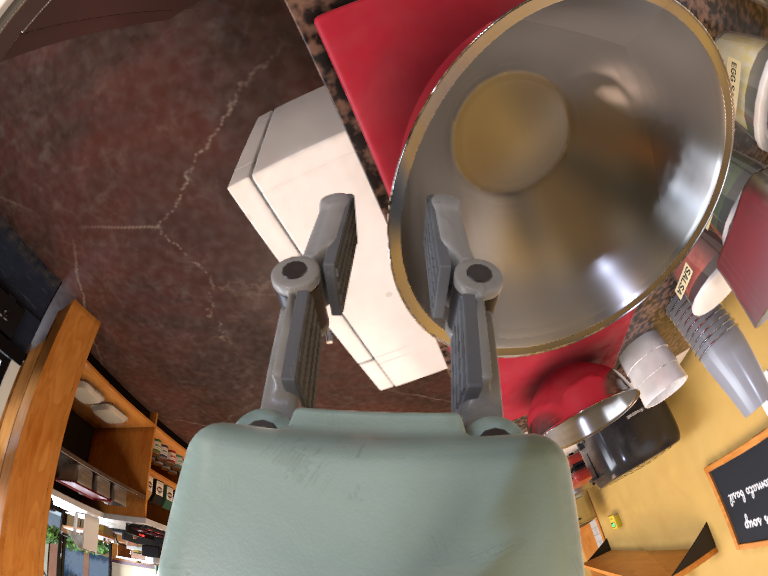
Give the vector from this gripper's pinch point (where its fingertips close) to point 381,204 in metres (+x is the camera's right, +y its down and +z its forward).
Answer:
(-0.004, -0.045, 0.129)

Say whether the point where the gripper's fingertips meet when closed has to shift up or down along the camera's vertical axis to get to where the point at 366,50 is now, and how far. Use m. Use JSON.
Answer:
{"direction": "up", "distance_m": 0.117}

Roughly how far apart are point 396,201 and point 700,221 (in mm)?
212

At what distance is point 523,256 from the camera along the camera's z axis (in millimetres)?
257

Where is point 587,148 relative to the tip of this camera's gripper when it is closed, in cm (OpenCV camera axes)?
(15.1, -8.6, 8.9)

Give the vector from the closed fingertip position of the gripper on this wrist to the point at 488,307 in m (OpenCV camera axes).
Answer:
(0.029, 0.024, -0.033)

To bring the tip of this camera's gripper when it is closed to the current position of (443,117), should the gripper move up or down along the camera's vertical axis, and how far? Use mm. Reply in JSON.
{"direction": "up", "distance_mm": 84}

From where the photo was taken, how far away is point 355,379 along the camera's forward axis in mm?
2140

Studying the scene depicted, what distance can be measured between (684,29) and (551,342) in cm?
20.6

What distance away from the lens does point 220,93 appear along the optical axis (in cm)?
92.3

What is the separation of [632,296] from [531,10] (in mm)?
209

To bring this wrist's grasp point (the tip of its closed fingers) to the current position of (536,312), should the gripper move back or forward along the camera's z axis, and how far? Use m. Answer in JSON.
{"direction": "forward", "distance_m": 0.104}

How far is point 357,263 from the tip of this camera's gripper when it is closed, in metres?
0.32

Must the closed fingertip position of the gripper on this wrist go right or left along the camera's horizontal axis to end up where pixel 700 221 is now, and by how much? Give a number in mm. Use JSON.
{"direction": "right", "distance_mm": 210}

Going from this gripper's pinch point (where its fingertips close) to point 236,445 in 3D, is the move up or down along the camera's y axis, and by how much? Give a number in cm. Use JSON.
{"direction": "down", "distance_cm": 4.5}

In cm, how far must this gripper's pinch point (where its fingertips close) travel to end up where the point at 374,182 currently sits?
12.9

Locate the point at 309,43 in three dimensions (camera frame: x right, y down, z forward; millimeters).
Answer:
(-44, -145, 174)

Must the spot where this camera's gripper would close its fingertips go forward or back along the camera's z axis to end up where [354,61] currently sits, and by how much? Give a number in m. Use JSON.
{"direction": "forward", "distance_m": 0.041}

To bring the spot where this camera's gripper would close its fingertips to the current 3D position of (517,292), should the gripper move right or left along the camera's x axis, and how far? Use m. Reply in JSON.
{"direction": "right", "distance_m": 0.095}

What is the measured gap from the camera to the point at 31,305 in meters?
1.01
